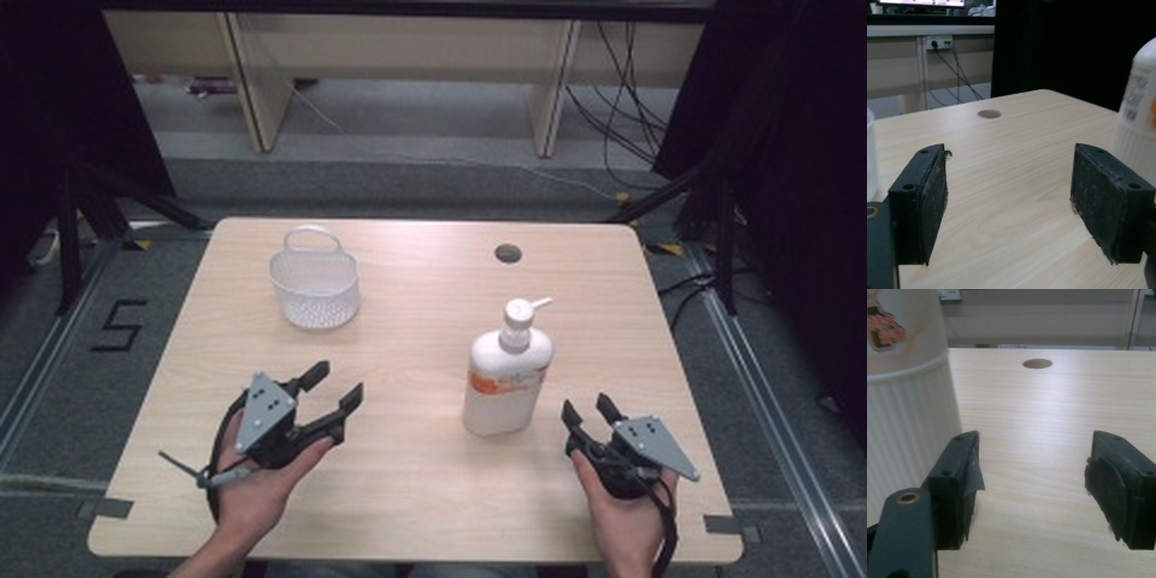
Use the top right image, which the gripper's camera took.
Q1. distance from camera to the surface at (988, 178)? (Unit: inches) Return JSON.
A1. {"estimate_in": 14.0}

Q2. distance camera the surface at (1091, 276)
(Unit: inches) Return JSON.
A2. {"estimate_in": 9.3}

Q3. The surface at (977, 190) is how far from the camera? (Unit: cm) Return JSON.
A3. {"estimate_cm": 33.0}

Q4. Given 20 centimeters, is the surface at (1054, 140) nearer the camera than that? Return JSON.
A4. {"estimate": false}

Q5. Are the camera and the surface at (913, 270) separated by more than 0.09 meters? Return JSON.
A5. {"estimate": true}

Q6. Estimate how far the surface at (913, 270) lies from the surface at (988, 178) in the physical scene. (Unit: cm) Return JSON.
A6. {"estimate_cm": 16.1}

